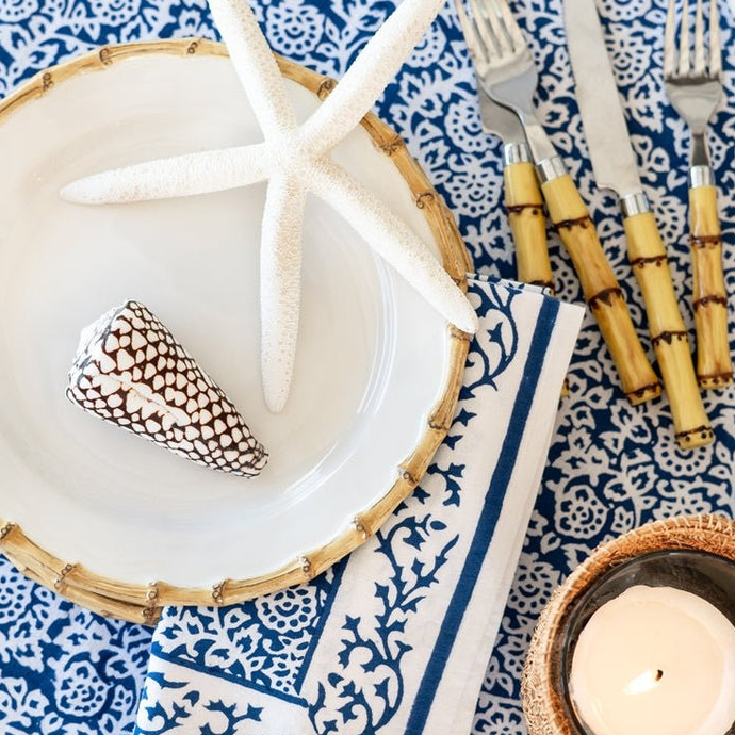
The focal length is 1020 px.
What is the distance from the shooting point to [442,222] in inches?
23.8

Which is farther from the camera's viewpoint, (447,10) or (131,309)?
(447,10)

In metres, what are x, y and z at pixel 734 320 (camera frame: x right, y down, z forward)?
(0.24, -0.03, 0.67)

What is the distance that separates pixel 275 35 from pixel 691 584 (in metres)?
0.43

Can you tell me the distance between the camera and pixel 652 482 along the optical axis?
65cm

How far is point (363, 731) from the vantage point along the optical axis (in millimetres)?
600

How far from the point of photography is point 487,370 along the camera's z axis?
0.61m

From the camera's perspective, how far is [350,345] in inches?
24.2

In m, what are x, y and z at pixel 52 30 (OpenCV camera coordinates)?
(-0.21, -0.22, 0.68)

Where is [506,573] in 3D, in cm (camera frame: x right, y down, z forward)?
(8, 12, 61)

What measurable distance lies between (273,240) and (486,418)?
0.54 feet

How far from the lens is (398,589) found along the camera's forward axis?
61 cm

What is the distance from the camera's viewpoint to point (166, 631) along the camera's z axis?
0.60 m

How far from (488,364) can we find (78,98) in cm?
29

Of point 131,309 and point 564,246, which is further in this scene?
point 564,246

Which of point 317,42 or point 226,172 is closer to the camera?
point 226,172

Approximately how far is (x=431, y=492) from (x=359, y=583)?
69 mm

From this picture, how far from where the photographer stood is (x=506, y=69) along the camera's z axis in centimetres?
67

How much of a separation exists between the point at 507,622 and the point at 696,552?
0.16 metres

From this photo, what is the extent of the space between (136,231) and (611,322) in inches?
11.7

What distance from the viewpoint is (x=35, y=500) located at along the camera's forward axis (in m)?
0.59
